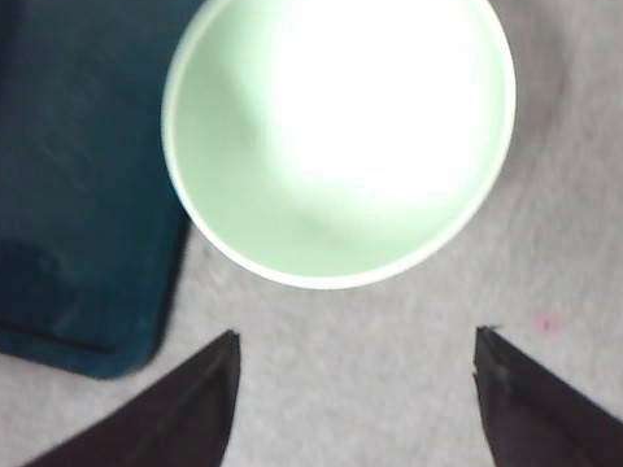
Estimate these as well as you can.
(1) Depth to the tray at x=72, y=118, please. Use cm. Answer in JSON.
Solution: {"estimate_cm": 31.5}
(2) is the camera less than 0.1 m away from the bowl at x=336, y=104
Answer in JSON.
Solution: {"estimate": false}
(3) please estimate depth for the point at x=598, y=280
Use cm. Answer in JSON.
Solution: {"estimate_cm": 23.1}
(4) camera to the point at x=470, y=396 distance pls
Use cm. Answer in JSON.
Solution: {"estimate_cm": 24.4}
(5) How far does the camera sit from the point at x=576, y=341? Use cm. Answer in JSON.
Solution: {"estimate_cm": 23.2}
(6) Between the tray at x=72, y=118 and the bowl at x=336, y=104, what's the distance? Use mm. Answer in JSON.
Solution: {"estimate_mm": 141}
